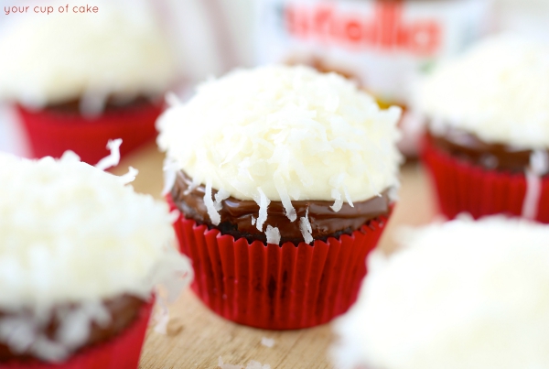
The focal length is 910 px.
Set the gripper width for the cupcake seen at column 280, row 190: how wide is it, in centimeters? roughly 6.8 centimeters
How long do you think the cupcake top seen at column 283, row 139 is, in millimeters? It comes to about 70 millimeters.
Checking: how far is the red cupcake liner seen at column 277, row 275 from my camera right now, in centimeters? The depth is 27.8 centimeters.
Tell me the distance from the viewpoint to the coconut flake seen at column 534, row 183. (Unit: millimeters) It's about 322 millimeters away.
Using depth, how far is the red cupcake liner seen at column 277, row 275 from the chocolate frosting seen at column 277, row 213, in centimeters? ~2.3 centimeters
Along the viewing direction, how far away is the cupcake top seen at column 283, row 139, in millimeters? Roughly 263 millimeters.
